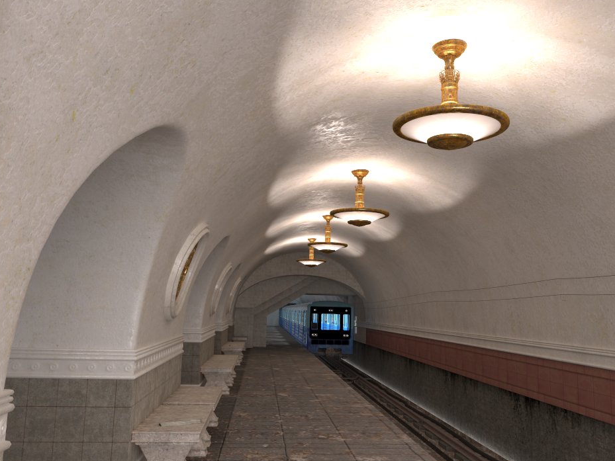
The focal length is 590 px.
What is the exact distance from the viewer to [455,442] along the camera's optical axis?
1128 cm

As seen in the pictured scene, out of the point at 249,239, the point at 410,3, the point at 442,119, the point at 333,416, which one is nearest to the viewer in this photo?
the point at 410,3

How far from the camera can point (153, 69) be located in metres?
3.05

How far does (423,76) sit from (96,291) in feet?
12.4

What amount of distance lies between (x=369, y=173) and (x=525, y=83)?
15.1 ft

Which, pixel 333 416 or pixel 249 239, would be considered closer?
pixel 333 416

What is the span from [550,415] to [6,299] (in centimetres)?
873

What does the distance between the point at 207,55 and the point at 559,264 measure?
6546 millimetres

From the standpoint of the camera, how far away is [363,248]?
18329mm

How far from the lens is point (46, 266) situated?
17.3 ft

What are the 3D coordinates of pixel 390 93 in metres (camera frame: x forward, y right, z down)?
(6.39, 0.91, -1.50)

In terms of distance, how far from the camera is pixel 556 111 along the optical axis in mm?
5968

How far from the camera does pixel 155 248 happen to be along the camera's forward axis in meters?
5.32

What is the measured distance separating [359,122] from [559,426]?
18.3 feet

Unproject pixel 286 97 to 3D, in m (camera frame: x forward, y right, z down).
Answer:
(5.44, -0.19, -1.23)

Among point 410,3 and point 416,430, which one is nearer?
point 410,3

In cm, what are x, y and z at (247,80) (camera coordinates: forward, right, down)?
(440, -45, -113)

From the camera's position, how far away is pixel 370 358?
2423 cm

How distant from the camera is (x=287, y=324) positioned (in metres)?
46.6

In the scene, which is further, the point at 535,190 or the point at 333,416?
the point at 333,416

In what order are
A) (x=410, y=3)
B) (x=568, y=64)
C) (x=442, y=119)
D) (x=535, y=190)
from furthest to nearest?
1. (x=535, y=190)
2. (x=568, y=64)
3. (x=442, y=119)
4. (x=410, y=3)

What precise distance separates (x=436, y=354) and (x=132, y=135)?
42.0 feet

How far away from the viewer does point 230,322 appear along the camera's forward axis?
23.1 metres
